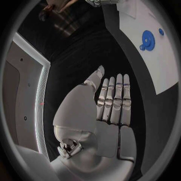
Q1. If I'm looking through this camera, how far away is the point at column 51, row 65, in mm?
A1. 1482

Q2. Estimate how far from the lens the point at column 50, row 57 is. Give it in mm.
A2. 1405

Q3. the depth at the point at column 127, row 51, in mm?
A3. 180

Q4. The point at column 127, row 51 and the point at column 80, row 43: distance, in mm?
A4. 1074

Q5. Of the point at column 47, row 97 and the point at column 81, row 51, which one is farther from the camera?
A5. point at column 47, row 97

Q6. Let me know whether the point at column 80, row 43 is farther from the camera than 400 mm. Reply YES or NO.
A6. YES.

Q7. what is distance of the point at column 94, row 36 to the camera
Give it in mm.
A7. 770

